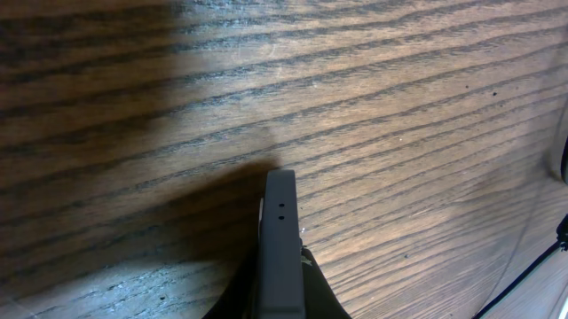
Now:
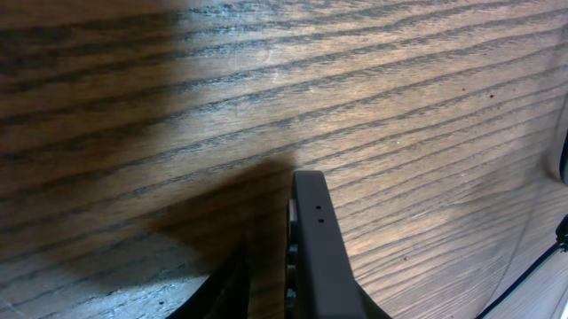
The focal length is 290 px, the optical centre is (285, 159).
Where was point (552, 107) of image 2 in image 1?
[554, 106]
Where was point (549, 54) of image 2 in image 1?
[553, 52]
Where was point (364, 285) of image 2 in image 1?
[364, 282]
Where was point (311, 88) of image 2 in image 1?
[314, 83]
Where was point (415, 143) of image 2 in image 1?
[418, 141]
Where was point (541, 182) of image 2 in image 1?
[542, 181]
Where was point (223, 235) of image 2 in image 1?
[224, 230]
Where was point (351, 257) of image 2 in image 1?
[351, 254]
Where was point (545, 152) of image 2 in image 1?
[546, 151]
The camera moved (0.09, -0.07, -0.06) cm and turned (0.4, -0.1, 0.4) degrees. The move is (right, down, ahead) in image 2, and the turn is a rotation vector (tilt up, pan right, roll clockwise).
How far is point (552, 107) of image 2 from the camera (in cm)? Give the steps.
Same point in image 1: (554, 106)
Lens distortion: small
Without the rotation = (554, 106) rotated by (-0.4, 0.1, -0.4) degrees = (554, 106)
Parallax in x = 554 - 552 = 2 px, too small to triangulate
Estimated depth: about 15.9 cm
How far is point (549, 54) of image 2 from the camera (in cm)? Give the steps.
Same point in image 1: (553, 52)
Lens distortion: small
Without the rotation = (553, 52) rotated by (-0.4, 0.1, -0.4) degrees = (553, 52)
Parallax in x = 553 - 549 = 4 px, too small to triangulate
Estimated depth: about 13.7 cm
